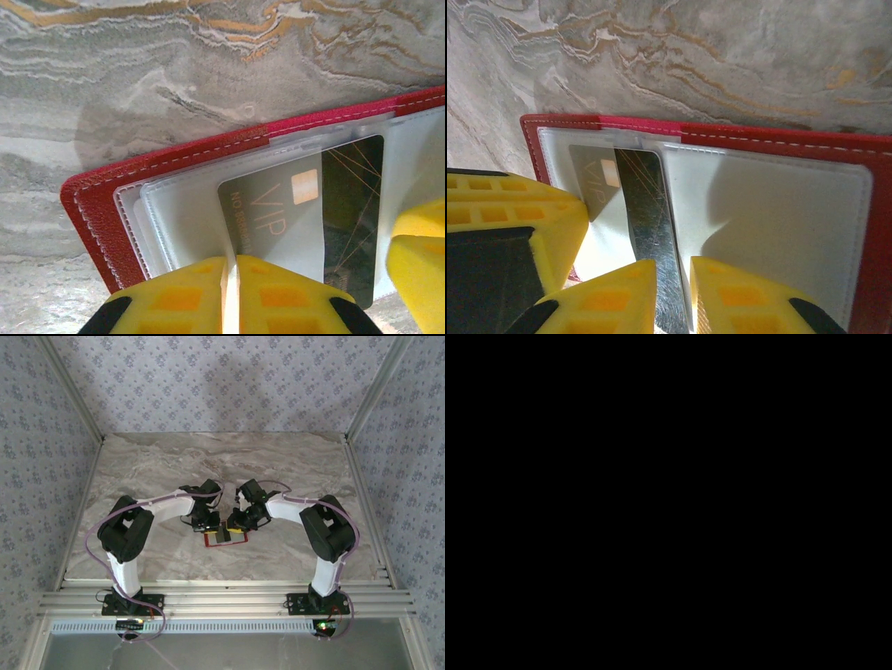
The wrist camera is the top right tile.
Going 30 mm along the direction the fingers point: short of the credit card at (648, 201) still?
No.

